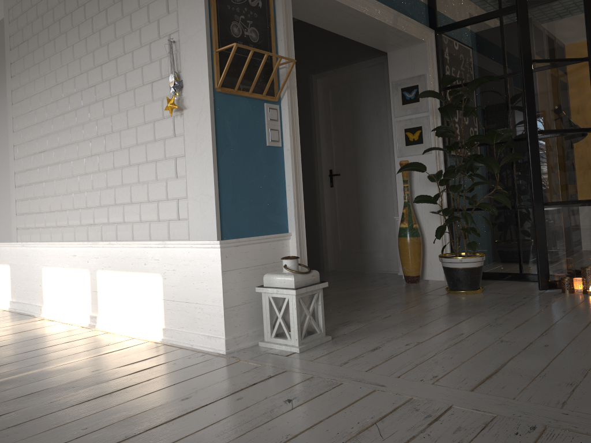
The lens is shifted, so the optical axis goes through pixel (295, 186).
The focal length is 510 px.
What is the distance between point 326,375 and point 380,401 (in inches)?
14.9

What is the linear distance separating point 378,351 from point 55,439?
148 cm

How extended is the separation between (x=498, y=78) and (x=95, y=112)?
3060 millimetres

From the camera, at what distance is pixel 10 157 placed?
4.48 m

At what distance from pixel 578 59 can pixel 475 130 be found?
3.26ft

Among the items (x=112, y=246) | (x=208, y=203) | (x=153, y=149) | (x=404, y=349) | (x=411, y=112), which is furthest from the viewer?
(x=411, y=112)

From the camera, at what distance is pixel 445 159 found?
15.8 feet

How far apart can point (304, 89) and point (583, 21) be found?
2.98 metres

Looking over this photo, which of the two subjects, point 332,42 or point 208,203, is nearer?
point 208,203

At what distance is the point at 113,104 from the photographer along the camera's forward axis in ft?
11.0

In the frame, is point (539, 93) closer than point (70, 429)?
No

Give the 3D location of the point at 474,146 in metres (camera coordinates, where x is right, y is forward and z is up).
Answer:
(1.49, 4.25, 0.34)

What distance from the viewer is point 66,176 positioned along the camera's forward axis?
12.5ft

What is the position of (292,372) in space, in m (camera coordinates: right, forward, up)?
(-0.01, 2.31, -0.84)

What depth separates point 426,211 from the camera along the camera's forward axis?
480cm

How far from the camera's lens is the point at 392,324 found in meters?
3.12

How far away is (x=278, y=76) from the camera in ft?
10.5

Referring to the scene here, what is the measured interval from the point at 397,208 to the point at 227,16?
10.1ft

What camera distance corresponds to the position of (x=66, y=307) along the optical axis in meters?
3.86

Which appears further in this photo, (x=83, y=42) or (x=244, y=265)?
(x=83, y=42)

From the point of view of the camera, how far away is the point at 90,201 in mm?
3561

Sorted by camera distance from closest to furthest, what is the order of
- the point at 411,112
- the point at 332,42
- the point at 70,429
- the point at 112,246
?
the point at 70,429, the point at 112,246, the point at 411,112, the point at 332,42

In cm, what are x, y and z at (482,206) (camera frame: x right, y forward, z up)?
(145, 396, -15)
